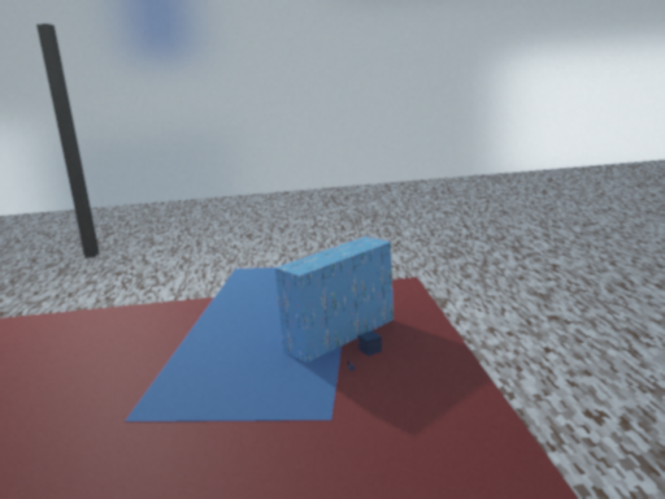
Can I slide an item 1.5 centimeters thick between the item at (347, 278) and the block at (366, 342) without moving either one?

Yes.

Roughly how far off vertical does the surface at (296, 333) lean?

About 0°.

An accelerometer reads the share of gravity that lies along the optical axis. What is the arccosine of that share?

About 72°.

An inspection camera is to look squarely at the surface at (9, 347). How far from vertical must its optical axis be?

About 0°.

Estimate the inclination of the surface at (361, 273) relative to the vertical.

About 0°.

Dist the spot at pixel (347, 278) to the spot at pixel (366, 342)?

About 9.8 centimeters.

